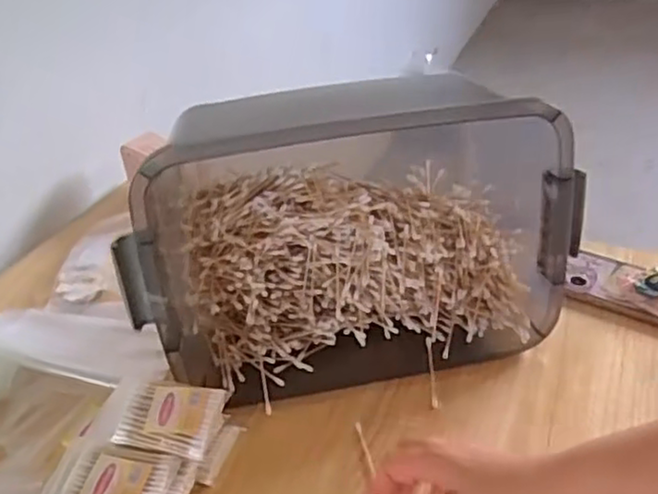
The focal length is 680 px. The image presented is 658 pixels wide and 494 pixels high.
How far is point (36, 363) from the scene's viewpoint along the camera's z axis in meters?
0.631

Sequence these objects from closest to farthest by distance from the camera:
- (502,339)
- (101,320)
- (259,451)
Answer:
(259,451) < (502,339) < (101,320)

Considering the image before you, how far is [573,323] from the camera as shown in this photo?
0.679m

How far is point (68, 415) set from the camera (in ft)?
1.990

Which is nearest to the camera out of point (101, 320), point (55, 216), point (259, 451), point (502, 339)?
point (259, 451)

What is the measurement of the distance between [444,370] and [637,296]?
0.746 ft

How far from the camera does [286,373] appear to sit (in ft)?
2.095

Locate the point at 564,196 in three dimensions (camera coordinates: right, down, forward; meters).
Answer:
(0.202, -0.043, 0.575)

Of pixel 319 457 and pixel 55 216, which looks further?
pixel 55 216

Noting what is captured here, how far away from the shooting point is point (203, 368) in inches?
25.48

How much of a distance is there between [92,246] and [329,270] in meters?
0.317

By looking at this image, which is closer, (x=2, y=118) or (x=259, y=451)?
(x=259, y=451)

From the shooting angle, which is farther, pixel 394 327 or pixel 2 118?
pixel 2 118

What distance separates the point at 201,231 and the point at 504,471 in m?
0.370

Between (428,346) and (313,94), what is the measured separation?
273 millimetres

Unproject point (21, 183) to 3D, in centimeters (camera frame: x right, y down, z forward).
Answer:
(-37.3, -7.7, 83.8)

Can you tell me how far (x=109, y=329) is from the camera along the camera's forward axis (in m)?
0.726

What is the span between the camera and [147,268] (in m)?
0.559

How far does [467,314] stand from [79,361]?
372mm

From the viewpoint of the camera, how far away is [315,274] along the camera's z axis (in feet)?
2.226

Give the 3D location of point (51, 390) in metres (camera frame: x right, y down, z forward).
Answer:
(-0.249, 0.129, 0.622)

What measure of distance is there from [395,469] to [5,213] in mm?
606

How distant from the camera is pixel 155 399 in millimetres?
537
